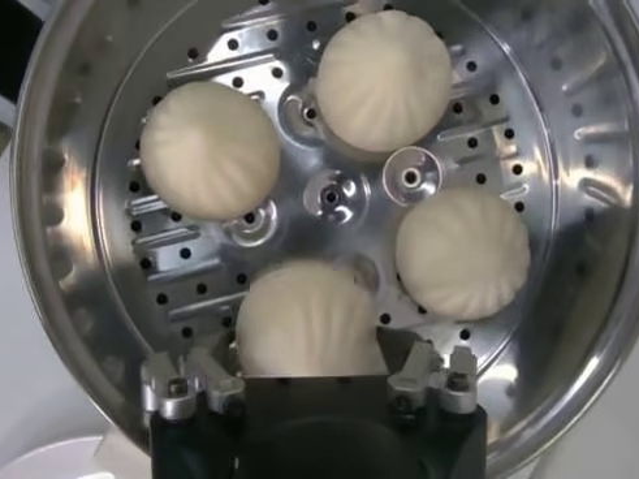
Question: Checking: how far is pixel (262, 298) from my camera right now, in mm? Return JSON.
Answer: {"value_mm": 236}

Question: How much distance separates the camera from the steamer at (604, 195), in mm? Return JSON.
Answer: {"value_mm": 235}

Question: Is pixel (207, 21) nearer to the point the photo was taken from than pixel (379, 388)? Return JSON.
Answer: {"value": false}

